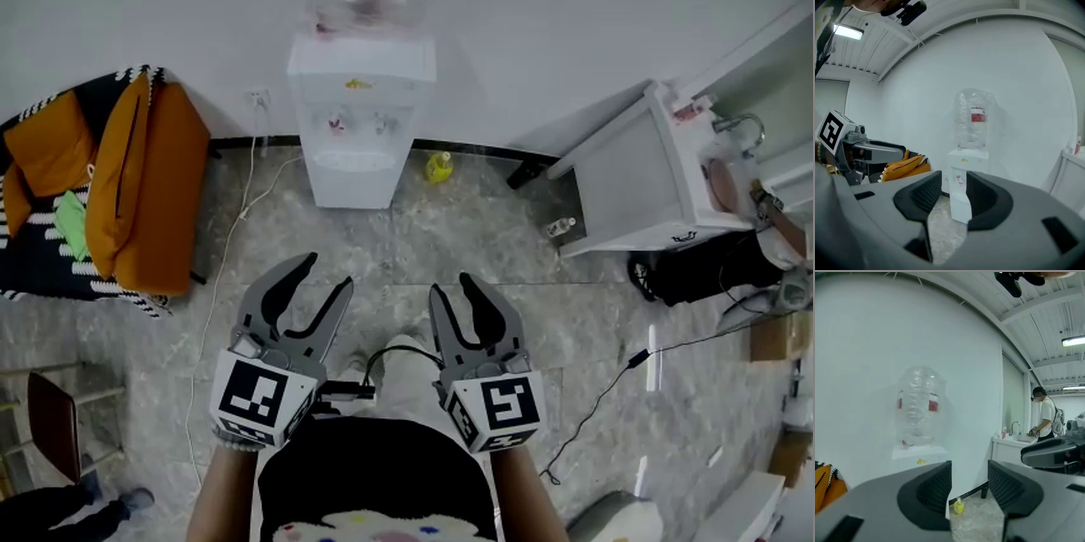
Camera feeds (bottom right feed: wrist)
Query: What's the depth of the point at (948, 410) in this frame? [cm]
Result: 86
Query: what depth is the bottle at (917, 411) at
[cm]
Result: 48
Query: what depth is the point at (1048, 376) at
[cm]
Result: 242
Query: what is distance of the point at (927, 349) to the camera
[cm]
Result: 79
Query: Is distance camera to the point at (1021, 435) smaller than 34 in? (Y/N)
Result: N
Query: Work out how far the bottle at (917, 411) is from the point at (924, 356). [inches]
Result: 22
